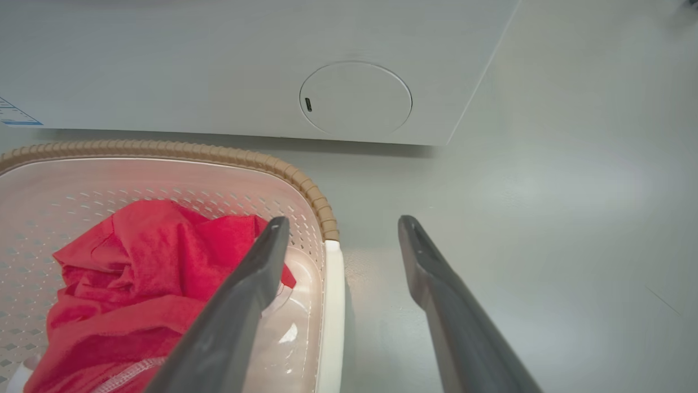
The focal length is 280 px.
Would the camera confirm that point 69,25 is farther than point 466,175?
No

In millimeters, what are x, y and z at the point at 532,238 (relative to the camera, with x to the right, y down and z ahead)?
(213, 49, 313)

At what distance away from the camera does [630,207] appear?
325 millimetres

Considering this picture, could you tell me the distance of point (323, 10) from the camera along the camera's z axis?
0.595 feet

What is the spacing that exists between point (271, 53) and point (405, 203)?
21.5 cm

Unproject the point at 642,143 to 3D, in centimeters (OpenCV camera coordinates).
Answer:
(40.7, -7.4, 36.9)

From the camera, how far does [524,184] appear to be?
0.346 m

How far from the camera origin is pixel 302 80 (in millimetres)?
230

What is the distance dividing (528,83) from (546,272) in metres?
0.294

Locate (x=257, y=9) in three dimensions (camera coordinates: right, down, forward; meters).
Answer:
(-0.058, -0.120, 0.185)

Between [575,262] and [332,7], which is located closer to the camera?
[332,7]

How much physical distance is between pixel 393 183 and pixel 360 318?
168 mm

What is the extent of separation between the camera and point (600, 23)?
49.2 cm

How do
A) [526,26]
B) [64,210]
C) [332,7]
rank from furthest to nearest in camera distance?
[526,26] > [64,210] > [332,7]

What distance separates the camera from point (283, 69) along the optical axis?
8.78 inches

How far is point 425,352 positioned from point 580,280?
0.623 ft

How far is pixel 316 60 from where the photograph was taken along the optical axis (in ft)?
0.700

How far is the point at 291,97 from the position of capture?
24.8 centimetres

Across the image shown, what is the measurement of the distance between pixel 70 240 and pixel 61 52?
6.48 inches

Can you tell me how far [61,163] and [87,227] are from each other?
66 millimetres

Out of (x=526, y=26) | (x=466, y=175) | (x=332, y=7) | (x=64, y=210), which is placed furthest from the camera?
(x=526, y=26)

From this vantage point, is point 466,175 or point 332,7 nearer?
point 332,7

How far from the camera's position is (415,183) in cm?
35.4
